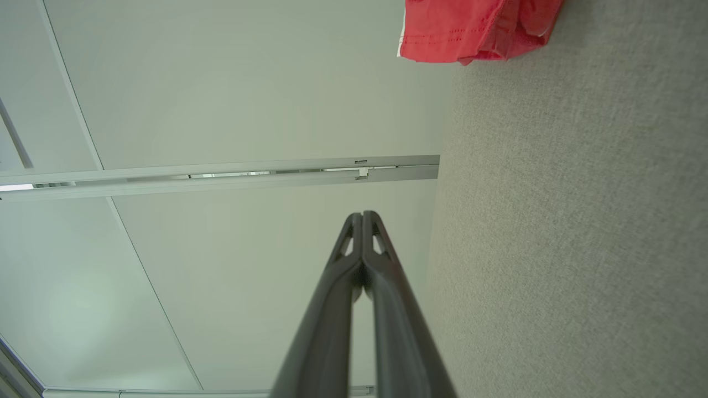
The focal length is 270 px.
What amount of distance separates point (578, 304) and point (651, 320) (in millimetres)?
37

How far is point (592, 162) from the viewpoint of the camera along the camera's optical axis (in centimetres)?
12.4

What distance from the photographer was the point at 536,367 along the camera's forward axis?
0.599ft

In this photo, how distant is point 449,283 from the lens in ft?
1.109

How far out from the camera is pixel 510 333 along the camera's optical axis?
20.9 cm

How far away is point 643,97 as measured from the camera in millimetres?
98

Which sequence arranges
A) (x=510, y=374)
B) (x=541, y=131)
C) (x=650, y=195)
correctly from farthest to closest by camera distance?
(x=510, y=374), (x=541, y=131), (x=650, y=195)

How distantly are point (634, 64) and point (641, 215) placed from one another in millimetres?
60

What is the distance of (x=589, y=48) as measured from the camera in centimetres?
11.6

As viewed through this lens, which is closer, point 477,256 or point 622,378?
point 622,378

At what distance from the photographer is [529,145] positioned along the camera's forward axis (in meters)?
0.165

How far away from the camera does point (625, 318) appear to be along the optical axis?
4.59 inches

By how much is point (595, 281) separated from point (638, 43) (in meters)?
0.106

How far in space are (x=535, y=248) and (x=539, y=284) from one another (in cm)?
2.3

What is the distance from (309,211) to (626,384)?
0.533 meters

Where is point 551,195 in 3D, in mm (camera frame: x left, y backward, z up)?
(-113, -153, 1)

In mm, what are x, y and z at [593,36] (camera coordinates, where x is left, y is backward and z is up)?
(-106, -114, 70)

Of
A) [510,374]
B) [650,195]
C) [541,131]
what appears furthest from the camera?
[510,374]

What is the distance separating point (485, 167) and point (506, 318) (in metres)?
0.120

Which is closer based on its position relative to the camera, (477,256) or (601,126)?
(601,126)

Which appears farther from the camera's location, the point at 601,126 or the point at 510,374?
the point at 510,374

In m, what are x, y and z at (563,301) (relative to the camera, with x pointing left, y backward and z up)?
(-0.121, -0.152, -0.060)

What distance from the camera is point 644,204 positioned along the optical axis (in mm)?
103
